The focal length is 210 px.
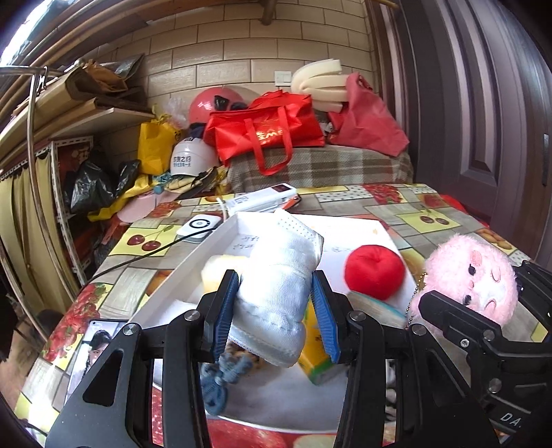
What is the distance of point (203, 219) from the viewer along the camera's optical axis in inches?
16.10

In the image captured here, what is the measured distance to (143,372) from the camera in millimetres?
51

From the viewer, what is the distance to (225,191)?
0.74 metres

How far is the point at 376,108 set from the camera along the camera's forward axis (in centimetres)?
64.6

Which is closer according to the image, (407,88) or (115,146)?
(407,88)

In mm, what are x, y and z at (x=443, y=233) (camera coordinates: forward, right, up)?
(337, 353, -17)

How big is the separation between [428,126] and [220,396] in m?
1.01

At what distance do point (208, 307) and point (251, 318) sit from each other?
0.070 feet

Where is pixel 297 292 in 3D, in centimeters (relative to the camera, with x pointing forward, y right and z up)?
(10.1, 1.2, -3.3)

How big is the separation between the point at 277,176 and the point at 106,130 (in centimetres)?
87.6

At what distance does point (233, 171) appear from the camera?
2.298 feet

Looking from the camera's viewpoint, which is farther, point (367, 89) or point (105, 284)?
point (367, 89)

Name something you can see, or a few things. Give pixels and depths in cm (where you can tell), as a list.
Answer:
- white tray [179,272]: 21.6 cm
- phone [92,347]
- white remote box [265,202]: 42.3 cm
- rolled white cloth [276,275]: 10.3 cm
- red plush ball [374,272]: 19.1 cm
- cable [181,241]

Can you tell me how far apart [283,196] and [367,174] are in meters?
0.44

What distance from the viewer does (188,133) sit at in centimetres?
77.0

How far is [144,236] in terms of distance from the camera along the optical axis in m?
0.36

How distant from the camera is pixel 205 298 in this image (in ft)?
0.30
